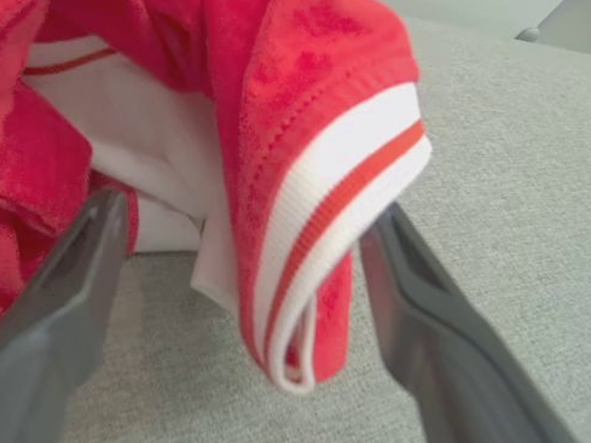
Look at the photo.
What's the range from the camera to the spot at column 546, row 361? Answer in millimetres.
247 millimetres
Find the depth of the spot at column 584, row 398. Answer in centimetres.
24.4 centimetres
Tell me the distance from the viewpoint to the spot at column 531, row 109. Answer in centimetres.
41.6 centimetres
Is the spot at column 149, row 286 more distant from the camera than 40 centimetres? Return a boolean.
false
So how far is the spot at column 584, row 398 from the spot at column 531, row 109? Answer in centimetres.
22.8 centimetres
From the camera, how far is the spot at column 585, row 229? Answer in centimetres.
34.0 centimetres
